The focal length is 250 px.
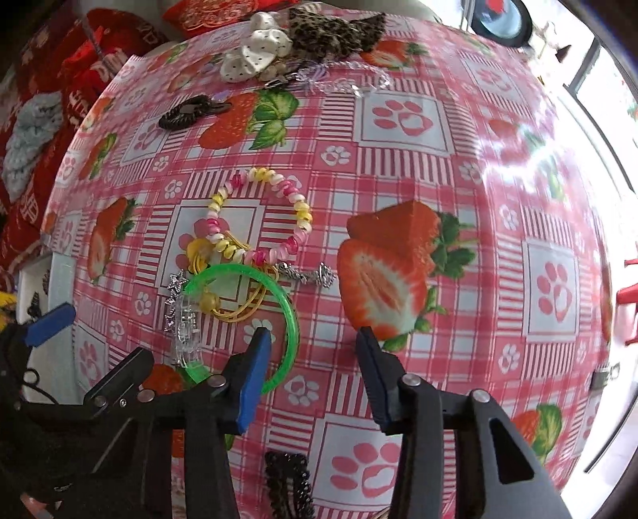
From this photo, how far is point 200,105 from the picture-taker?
182 mm

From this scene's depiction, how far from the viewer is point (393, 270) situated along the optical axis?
13.3cm

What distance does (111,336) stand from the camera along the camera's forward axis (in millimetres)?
152

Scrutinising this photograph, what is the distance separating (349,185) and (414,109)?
0.097 metres

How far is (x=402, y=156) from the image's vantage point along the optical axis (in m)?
0.147

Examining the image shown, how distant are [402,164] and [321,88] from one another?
10.9 cm

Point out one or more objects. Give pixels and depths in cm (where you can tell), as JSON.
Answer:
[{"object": "green bangle", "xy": [288, 308]}, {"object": "silver hair clip", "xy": [176, 282], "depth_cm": 15.1}, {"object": "pink-yellow bead bracelet", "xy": [259, 216]}, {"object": "dark coil hair tie", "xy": [188, 112]}, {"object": "black beaded clip", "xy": [287, 475], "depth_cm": 11.0}]

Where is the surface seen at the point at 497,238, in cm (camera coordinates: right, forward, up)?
(12.1, 12.7, 2.2)

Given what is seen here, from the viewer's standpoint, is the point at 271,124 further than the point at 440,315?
Yes

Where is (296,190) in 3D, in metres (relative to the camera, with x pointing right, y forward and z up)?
(-0.010, 0.145, 0.050)

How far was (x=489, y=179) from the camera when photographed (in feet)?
0.443

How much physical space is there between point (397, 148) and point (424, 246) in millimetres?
74

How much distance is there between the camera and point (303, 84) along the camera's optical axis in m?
0.177

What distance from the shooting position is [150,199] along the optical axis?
173 millimetres

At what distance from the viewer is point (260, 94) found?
0.182 meters

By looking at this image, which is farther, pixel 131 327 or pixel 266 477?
pixel 131 327

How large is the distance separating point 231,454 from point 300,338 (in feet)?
0.314
